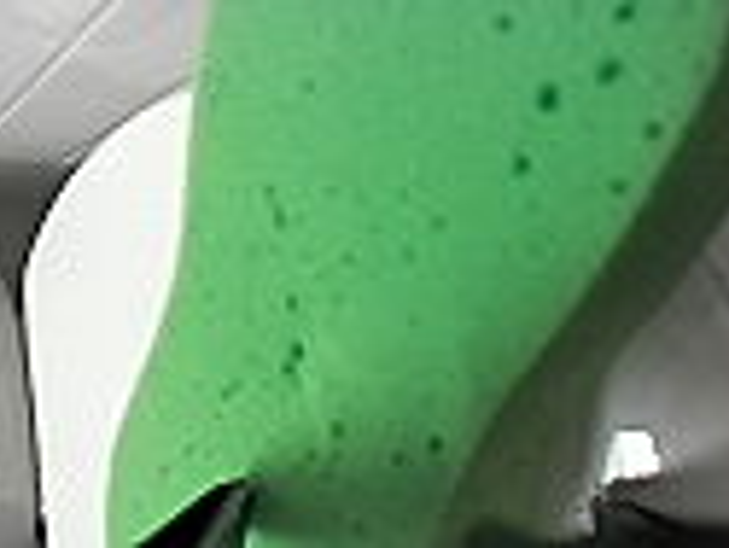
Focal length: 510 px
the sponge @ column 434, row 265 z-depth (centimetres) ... 8.8
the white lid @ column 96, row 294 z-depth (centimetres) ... 31.9
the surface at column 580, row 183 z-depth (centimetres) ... 7.4
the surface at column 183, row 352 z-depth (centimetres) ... 13.6
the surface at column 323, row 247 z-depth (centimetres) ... 10.5
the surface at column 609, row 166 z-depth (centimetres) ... 7.1
